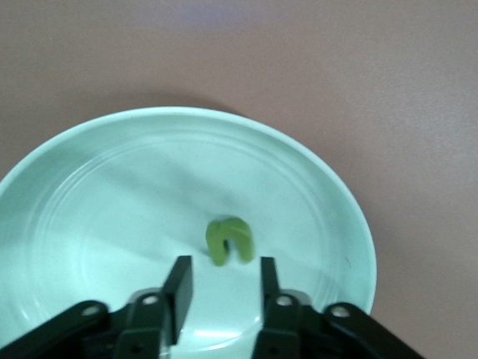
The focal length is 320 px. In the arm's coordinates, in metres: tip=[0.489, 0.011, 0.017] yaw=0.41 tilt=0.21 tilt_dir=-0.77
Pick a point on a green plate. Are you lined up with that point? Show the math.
Green plate: at (339, 200)
Going straight down, the gripper lands at: (227, 262)
Error right in the picture ≈ 0.056 m
Error up in the picture ≈ 0.040 m
Picture right, in the arm's axes = (cos(yaw), sin(yaw)) = (cos(0.41), sin(0.41)) = (0.917, 0.399)
Picture up, in the arm's axes = (-sin(yaw), cos(yaw)) = (-0.399, 0.917)
Move = error right × picture right + error up × picture up = 0.056 × (0.917, 0.399) + 0.040 × (-0.399, 0.917) = (0.035, 0.059) m
Goal = tip + move = (0.489, 0.011) + (0.035, 0.059) = (0.524, 0.070) m
Distance to move = √(0.035² + 0.059²) = 0.069 m
Lined up (within 0.02 m)? 0.069 ≥ 0.02, so no
